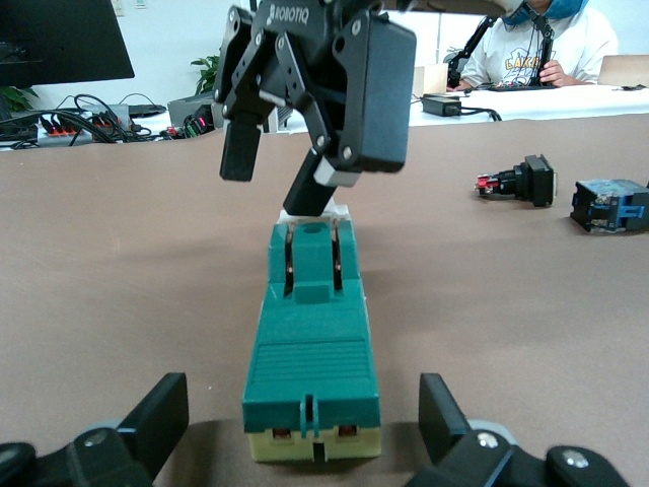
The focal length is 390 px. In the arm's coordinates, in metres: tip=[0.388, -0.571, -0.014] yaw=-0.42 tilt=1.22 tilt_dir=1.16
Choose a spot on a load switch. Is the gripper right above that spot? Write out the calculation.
Load switch: pixel (315, 355)
Spot straight below the gripper: (303, 396)
Error right in the image ~ 0.007 m
Error up in the image ~ -0.014 m (as if seen from straight overhead; perspective puts the point's pixel above the landing spot)
Image right, in the arm's axes = (cos(yaw), sin(yaw)) = (cos(-0.42), sin(-0.42)) = (0.913, -0.408)
Image up, in the arm's axes = (-sin(yaw), cos(yaw)) = (0.408, 0.913)
Move = error right * image right + error up * image up = 0.007 * (0.913, -0.408) + (-0.014) * (0.408, 0.913) = (0.001, -0.016) m
Goal = tip + move = (0.388, -0.571) + (0.001, -0.016) = (0.389, -0.587) m
Length of the move = sqrt(0.001**2 + (-0.016)**2) = 0.016 m
Lined up (within 0.02 m)? 0.016 < 0.02, so yes
